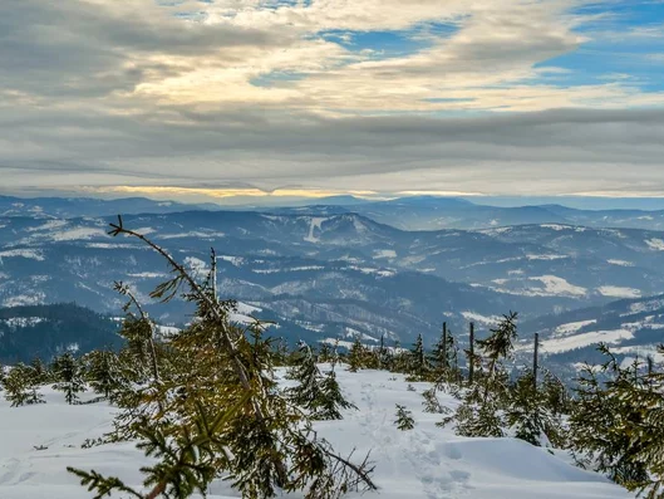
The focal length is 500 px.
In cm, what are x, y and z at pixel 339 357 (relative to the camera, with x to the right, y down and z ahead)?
(52, 761, 3528)

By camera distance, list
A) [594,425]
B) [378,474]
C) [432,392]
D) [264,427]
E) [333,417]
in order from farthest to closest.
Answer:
[432,392]
[333,417]
[594,425]
[378,474]
[264,427]

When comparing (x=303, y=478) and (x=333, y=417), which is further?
(x=333, y=417)

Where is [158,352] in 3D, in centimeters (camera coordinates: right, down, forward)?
(-867, 517, 2502)

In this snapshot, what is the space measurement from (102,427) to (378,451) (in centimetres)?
1452

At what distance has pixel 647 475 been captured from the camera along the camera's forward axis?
1073 cm

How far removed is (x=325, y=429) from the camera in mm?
13424

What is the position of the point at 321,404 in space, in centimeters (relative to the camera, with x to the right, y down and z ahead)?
(-36, 551, 1788)

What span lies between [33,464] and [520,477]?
10285 mm

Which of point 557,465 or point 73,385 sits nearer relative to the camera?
point 557,465

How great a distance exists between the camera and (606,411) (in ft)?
37.9

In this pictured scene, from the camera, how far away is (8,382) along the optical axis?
2589 cm

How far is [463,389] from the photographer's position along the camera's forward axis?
34.6 m

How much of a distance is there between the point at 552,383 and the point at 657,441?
26.2 m

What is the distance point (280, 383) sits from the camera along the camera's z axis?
26.2m

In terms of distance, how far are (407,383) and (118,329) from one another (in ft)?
63.8

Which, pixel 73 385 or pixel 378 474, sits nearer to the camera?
pixel 378 474

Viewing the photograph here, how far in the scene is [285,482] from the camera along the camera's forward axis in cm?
795

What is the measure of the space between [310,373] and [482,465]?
919 centimetres

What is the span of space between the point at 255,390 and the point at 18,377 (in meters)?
24.3

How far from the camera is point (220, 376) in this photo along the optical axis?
8.10m

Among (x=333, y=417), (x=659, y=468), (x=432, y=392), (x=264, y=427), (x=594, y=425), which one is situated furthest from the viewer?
(x=432, y=392)

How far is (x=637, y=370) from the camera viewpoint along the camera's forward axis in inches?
492
